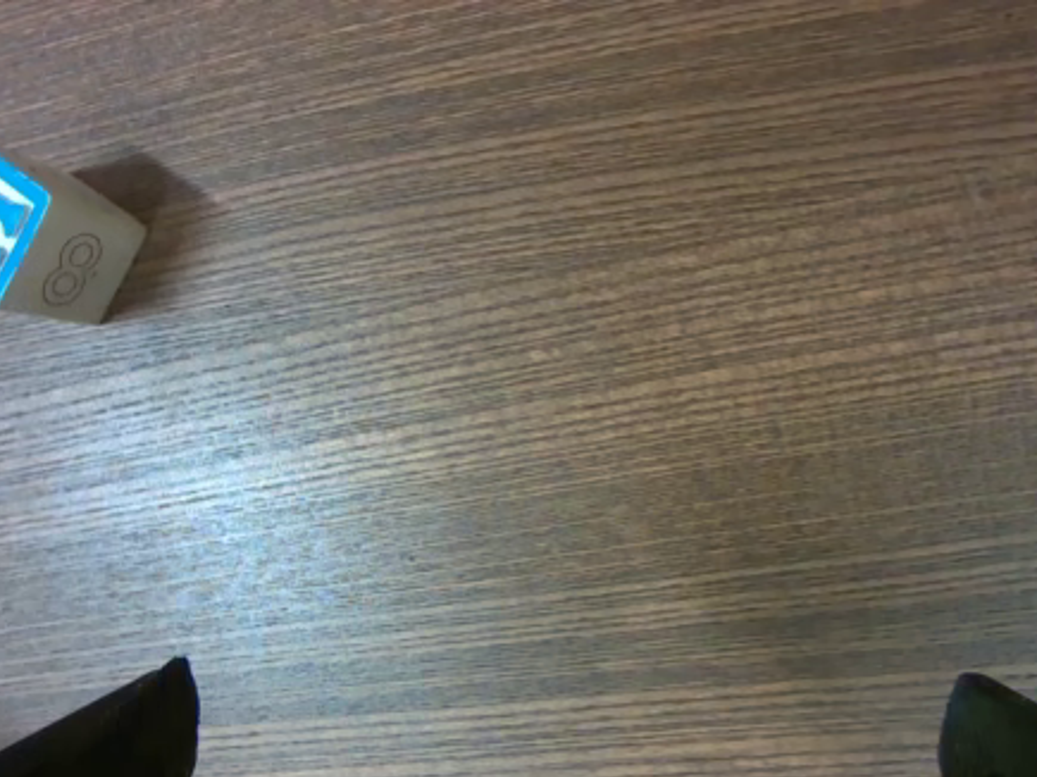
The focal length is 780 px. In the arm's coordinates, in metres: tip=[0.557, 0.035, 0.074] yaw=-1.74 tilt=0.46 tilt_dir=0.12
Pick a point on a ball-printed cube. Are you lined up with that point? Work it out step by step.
Ball-printed cube: at (17, 234)
Where the gripper would land: (623, 583)
Offset right in the picture: about -0.135 m
Offset up in the picture: about 0.079 m
Picture right, in the arm's axes = (cos(yaw), sin(yaw)) = (cos(-1.74), sin(-1.74)) = (-0.168, -0.986)
Picture up, in the arm's axes = (-sin(yaw), cos(yaw)) = (0.986, -0.168)
Move = offset right * picture right + offset up * picture up = -0.135 * (-0.168, -0.986) + 0.079 * (0.986, -0.168) = (0.101, 0.120) m
Target = tip + move = (0.557, 0.035) + (0.101, 0.120) = (0.658, 0.155) m
Distance to move = sqrt(0.101^2 + 0.120^2) = 0.157 m
Lined up (within 0.02 m)? 0.157 >= 0.02, so no
